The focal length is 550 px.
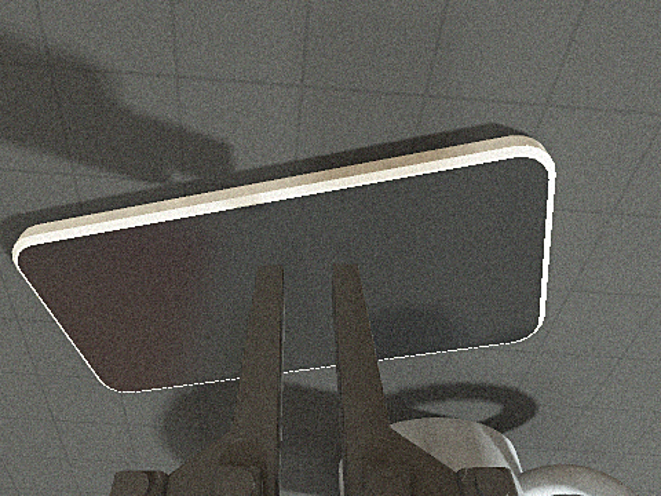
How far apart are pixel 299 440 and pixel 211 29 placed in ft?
0.527

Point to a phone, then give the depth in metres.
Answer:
[390,217], 0.139 metres

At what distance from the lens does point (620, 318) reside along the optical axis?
6.98 inches

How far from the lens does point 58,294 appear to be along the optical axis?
153 mm

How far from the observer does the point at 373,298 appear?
15.7 centimetres

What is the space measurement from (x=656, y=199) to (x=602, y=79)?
0.041 meters

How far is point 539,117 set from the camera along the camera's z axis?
132 mm

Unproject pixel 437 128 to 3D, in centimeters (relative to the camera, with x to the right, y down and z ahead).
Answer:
(2.6, -2.9, 13.3)

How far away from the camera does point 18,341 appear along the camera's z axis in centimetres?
17.7

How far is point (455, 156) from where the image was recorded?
0.430 feet

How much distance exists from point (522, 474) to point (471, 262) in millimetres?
103

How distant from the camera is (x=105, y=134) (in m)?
0.131

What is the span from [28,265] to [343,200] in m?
0.089

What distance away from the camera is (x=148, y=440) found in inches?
8.51

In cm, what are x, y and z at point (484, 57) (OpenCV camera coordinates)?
(3.4, -4.2, 12.3)
